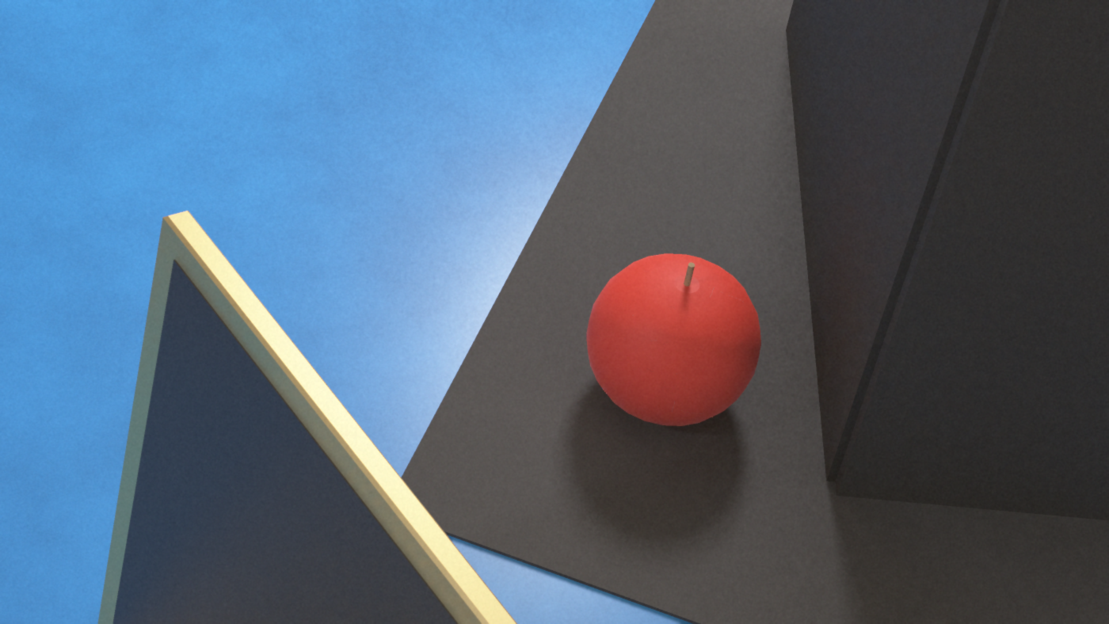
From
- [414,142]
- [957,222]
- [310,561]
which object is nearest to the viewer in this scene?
[310,561]

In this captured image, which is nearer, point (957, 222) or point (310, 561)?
point (310, 561)

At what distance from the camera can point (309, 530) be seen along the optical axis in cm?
58.4

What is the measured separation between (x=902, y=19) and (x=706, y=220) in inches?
6.71

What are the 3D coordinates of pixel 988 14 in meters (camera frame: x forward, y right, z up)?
(0.680, 0.134, 0.092)

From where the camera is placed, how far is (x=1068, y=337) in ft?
2.544

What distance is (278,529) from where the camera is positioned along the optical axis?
1.964 feet

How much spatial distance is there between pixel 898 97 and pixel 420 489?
0.741ft

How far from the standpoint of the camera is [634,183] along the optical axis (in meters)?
0.947

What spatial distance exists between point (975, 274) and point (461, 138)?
0.281 m

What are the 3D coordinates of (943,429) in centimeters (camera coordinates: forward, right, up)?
(81.2, 14.3, -4.3)

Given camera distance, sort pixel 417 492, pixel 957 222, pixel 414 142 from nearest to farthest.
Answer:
1. pixel 957 222
2. pixel 417 492
3. pixel 414 142

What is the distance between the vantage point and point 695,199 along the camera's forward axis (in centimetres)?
94.5

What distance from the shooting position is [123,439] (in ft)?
2.687

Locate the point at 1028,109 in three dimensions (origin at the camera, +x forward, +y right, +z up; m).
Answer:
(0.699, 0.150, 0.064)

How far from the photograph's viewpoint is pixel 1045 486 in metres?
0.835

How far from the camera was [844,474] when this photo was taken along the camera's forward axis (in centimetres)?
83.2

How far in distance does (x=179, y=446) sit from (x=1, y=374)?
223 mm

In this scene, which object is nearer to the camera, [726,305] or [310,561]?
[310,561]

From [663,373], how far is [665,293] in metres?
0.030

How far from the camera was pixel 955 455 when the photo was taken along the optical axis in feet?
2.699

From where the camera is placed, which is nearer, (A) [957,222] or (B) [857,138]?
(A) [957,222]

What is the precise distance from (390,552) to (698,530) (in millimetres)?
285
